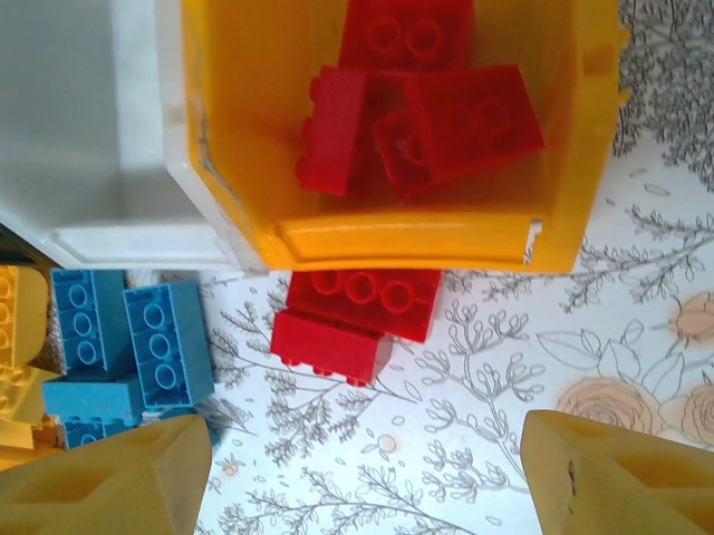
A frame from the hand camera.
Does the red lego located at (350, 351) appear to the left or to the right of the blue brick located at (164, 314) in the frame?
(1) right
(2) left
1
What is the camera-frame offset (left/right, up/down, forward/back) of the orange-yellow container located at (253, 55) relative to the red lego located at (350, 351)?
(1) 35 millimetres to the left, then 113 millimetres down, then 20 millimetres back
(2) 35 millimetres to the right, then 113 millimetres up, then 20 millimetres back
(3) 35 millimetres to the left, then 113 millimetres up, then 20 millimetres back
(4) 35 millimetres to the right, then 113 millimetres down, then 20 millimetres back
3
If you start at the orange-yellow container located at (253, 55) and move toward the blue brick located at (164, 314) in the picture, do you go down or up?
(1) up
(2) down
2
